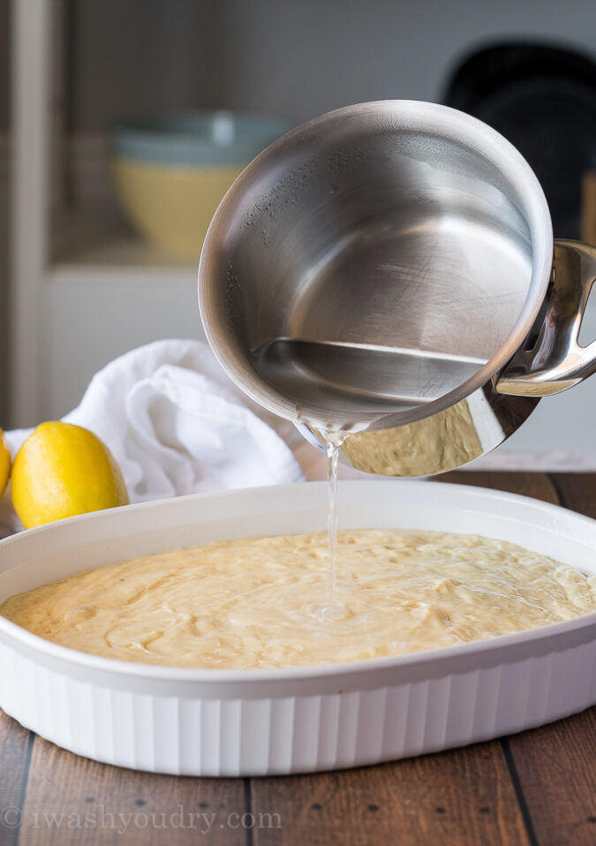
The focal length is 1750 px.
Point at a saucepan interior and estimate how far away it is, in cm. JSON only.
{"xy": [374, 262], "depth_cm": 88.9}
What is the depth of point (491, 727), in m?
0.770
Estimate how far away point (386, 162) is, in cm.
86.8
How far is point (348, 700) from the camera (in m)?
0.741
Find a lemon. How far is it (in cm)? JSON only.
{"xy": [64, 475], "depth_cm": 90.7}
